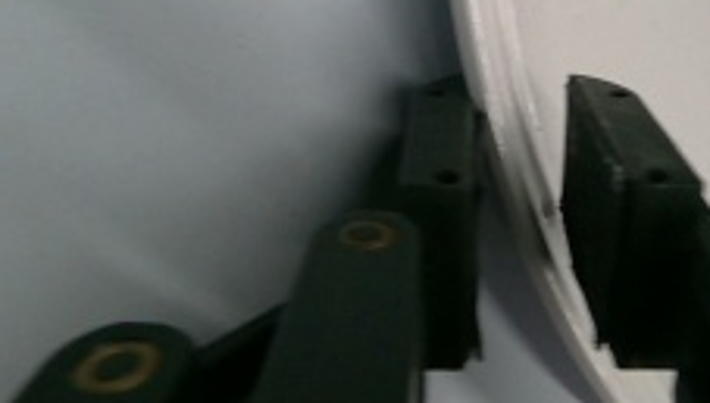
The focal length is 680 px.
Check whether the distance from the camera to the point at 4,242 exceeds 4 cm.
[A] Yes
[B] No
[A]
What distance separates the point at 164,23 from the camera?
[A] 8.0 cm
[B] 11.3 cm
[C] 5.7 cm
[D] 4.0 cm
[A]
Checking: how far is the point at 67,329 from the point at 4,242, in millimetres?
10 mm.
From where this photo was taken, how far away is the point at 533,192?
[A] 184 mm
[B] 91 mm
[B]
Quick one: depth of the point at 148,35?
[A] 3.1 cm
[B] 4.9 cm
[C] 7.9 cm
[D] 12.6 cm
[C]
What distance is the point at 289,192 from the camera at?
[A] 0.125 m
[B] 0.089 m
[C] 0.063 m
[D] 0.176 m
[B]
